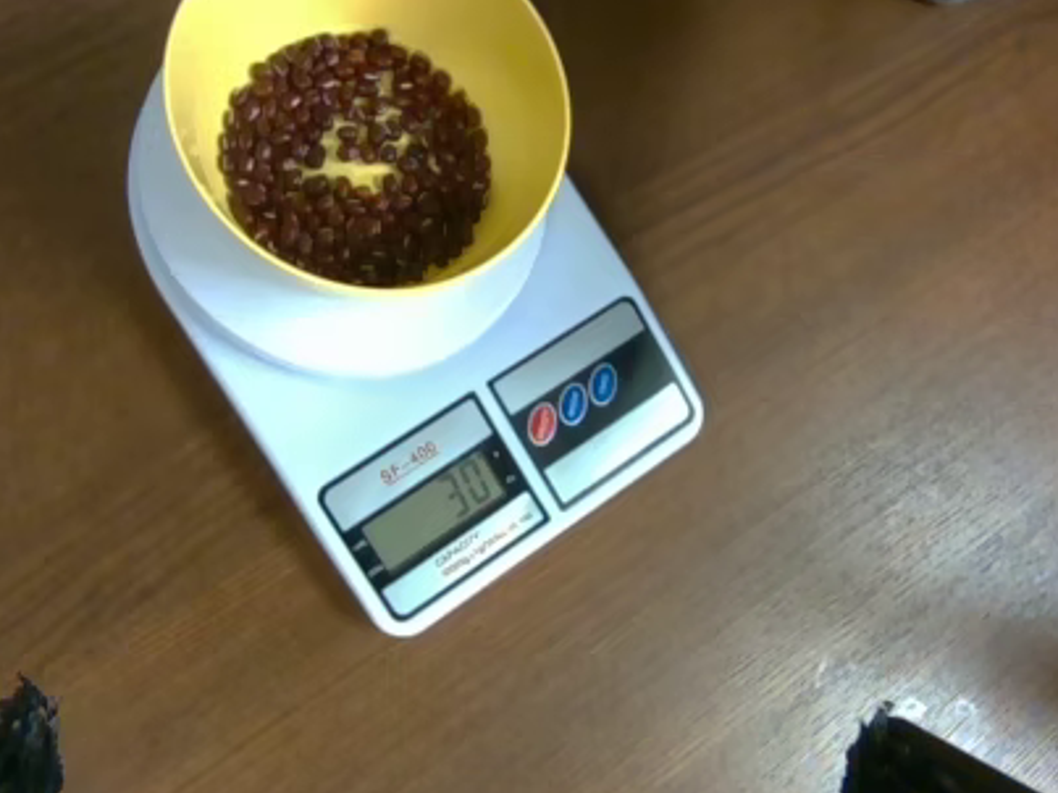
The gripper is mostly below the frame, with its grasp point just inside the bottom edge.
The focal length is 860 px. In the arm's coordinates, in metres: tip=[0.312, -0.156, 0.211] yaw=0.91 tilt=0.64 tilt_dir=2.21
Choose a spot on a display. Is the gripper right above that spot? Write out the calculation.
Display: at (460, 492)
Spot straight below the gripper: (347, 638)
Error right in the image ~ 0.039 m
Error up in the image ~ 0.053 m
Image right, in the arm's axes = (cos(yaw), sin(yaw)) = (cos(0.91), sin(0.91)) = (0.614, 0.790)
Image up, in the arm's axes = (-sin(yaw), cos(yaw)) = (-0.790, 0.614)
Move = error right * image right + error up * image up = 0.039 * (0.614, 0.790) + 0.053 * (-0.790, 0.614) = (-0.018, 0.063) m
New position = tip + move = (0.312, -0.156) + (-0.018, 0.063) = (0.294, -0.093) m
Distance to move = sqrt((-0.018)**2 + 0.063**2) = 0.066 m
Lined up (within 0.02 m)? 0.066 >= 0.02, so no
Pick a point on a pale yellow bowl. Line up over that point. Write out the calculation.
Pale yellow bowl: at (492, 45)
Spot straight below the gripper: (347, 638)
Error right in the image ~ 0.039 m
Error up in the image ~ 0.196 m
Image right, in the arm's axes = (cos(yaw), sin(yaw)) = (cos(0.91), sin(0.91)) = (0.614, 0.790)
Image up, in the arm's axes = (-sin(yaw), cos(yaw)) = (-0.790, 0.614)
Move = error right * image right + error up * image up = 0.039 * (0.614, 0.790) + 0.196 * (-0.790, 0.614) = (-0.131, 0.151) m
New position = tip + move = (0.312, -0.156) + (-0.131, 0.151) = (0.181, -0.005) m
Distance to move = sqrt((-0.131)**2 + 0.151**2) = 0.200 m
Lined up before the move (within 0.02 m)? 0.200 >= 0.02, so no
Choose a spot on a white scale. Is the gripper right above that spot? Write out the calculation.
White scale: at (455, 413)
Spot straight below the gripper: (347, 638)
Error right in the image ~ 0.036 m
Error up in the image ~ 0.081 m
Image right, in the arm's axes = (cos(yaw), sin(yaw)) = (cos(0.91), sin(0.91)) = (0.614, 0.790)
Image up, in the arm's axes = (-sin(yaw), cos(yaw)) = (-0.790, 0.614)
Move = error right * image right + error up * image up = 0.036 * (0.614, 0.790) + 0.081 * (-0.790, 0.614) = (-0.042, 0.078) m
New position = tip + move = (0.312, -0.156) + (-0.042, 0.078) = (0.270, -0.078) m
Distance to move = sqrt((-0.042)**2 + 0.078**2) = 0.089 m
Lined up (within 0.02 m)? 0.089 >= 0.02, so no
